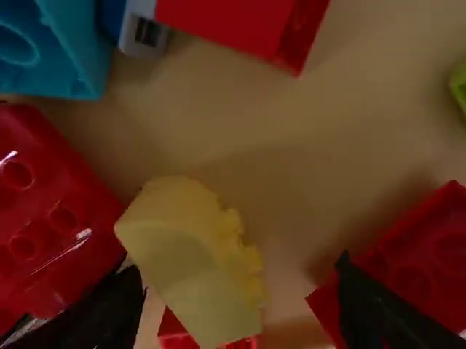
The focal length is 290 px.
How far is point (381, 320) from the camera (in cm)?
6.7
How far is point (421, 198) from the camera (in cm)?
10.2
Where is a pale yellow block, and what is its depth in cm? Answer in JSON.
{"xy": [175, 230], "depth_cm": 7.1}
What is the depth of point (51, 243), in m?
0.08
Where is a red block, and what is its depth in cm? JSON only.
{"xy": [275, 30], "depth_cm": 5.7}
